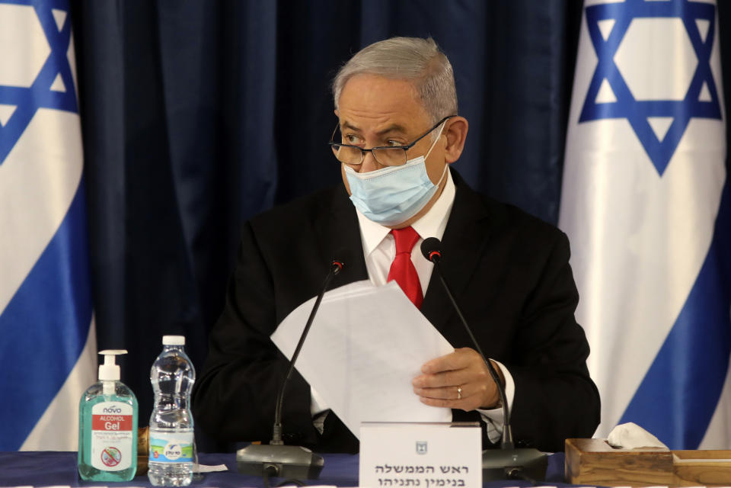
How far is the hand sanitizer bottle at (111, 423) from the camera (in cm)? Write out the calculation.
Opposite edges: (109, 349), (106, 481)
Physical span across the view: about 18.6 cm
Apparent span = sqrt((109 - 106)^2 + (481 - 349)^2) = 132 px
Focal length: about 4090 px
Depth = focal length * physical span / apparent span = 4090 * 18.6 / 132 = 576.3 cm
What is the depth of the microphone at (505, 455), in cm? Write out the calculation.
Opposite edges: (438, 238), (504, 480)
Physical span across the view: about 35.6 cm
Apparent span = sqrt((504 - 438)^2 + (480 - 238)^2) = 251 px
Depth = focal length * physical span / apparent span = 4090 * 35.6 / 251 = 580.1 cm
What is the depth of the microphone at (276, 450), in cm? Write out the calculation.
Opposite edges: (343, 265), (239, 472)
Physical span across the view: about 32.8 cm
Apparent span = sqrt((343 - 239)^2 + (472 - 265)^2) = 232 px
Depth = focal length * physical span / apparent span = 4090 * 32.8 / 232 = 578.2 cm
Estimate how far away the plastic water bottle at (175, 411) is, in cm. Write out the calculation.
Opposite edges: (172, 335), (171, 487)
Physical span across the view: about 21.6 cm
Apparent span = sqrt((172 - 171)^2 + (487 - 335)^2) = 152 px
Depth = focal length * physical span / apparent span = 4090 * 21.6 / 152 = 581.2 cm
